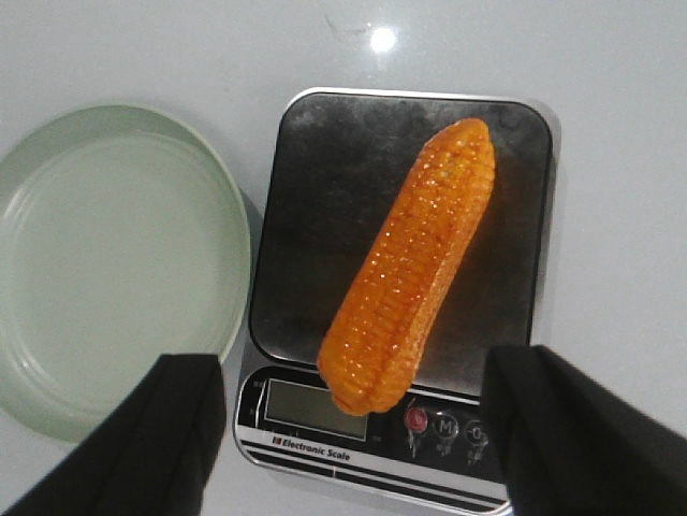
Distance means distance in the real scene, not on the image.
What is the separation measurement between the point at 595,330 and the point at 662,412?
0.048 metres

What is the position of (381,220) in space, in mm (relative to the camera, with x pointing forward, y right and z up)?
(260, 20, 12)

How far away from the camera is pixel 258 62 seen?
326 millimetres

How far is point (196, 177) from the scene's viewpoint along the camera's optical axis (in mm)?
315

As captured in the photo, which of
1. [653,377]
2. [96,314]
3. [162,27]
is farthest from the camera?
[162,27]

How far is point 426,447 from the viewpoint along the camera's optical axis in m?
0.256

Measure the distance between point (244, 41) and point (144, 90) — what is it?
7.3 cm

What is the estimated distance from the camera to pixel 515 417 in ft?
0.301

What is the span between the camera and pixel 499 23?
29.5 centimetres

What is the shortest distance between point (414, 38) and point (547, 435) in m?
0.266

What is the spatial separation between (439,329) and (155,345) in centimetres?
16.8

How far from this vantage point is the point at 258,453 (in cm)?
27.5

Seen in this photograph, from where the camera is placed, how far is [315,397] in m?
0.271

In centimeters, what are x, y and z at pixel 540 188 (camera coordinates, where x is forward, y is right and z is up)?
(24.4, 9.2, 2.6)

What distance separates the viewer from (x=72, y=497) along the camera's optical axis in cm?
7.0

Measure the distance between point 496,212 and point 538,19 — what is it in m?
0.121

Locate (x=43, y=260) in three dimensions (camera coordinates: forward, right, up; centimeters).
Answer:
(33.4, -18.6, -1.0)

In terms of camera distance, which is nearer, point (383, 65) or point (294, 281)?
point (294, 281)

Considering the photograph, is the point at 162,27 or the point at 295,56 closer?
the point at 295,56

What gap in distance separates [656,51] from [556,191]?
8.8 centimetres

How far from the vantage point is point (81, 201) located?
13.15 inches

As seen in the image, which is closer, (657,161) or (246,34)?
(657,161)

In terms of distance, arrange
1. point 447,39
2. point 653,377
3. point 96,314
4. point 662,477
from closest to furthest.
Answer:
point 662,477 → point 653,377 → point 447,39 → point 96,314
